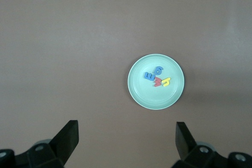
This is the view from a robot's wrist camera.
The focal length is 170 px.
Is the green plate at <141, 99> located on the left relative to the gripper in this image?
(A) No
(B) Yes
(A)
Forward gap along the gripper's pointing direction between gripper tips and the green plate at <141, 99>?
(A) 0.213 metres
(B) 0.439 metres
(B)
